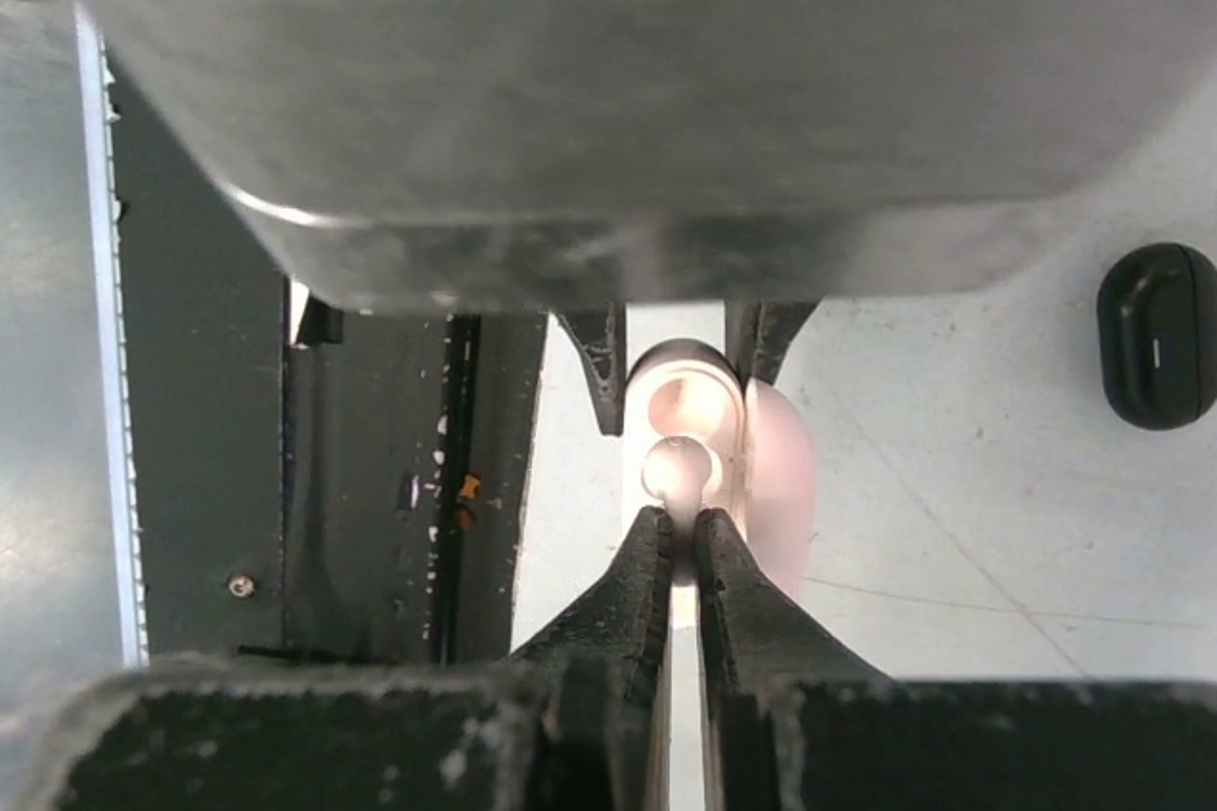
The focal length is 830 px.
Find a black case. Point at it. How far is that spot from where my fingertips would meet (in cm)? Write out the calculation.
Where the fingertips would meet: pixel (683, 521), depth ≈ 14.9 cm
Black case: pixel (1160, 335), depth ≈ 27.7 cm
Ahead = object depth - fingertip depth = 27.7 - 14.9 = 12.8 cm
Right of the fingertips ≈ 16.1 cm
Down from the fingertips ≈ -4.7 cm
Distance = √(ahead² + right² + down²) = √(12.8² + 16.1² + (-4.7)²) = 21.1 cm
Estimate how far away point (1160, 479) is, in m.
0.320
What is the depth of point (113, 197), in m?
0.282
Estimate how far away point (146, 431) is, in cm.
31.1
